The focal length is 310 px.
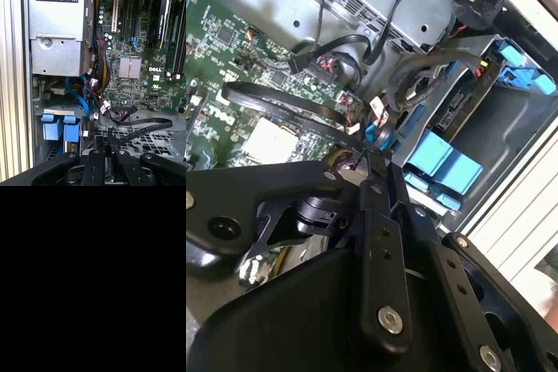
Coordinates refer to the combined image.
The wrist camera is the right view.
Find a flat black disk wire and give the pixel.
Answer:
[278,108]

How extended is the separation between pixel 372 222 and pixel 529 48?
7.06 inches

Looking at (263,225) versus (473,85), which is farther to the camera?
(473,85)

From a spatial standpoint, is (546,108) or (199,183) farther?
(546,108)

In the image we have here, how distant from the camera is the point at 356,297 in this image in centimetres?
6.9

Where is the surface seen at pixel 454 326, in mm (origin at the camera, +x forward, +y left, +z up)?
(70, -19, -32)

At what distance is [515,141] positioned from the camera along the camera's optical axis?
0.777ft

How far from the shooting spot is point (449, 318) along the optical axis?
0.073m

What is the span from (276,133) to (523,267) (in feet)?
1.410

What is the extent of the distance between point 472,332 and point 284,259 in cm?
33.1

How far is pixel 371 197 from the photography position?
115 millimetres

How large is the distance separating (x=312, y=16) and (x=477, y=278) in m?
0.294

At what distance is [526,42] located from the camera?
7.80 inches

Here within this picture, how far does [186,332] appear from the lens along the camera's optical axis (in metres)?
0.059

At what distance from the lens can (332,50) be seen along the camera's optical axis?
301mm

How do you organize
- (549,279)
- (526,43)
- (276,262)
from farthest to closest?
(549,279) > (276,262) > (526,43)

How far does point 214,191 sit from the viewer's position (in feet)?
0.249

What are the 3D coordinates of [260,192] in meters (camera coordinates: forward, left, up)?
(0.084, 0.031, -0.002)
